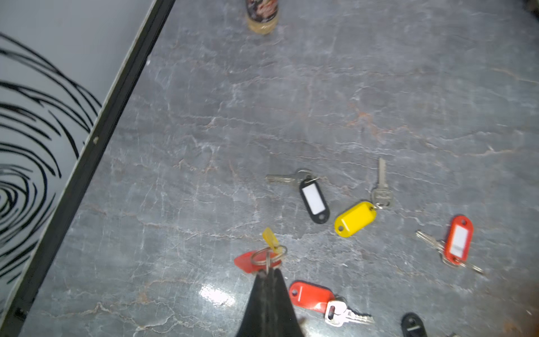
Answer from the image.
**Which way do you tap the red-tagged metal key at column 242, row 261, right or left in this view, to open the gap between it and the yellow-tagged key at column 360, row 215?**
Left

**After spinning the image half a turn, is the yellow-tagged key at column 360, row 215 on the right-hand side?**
No

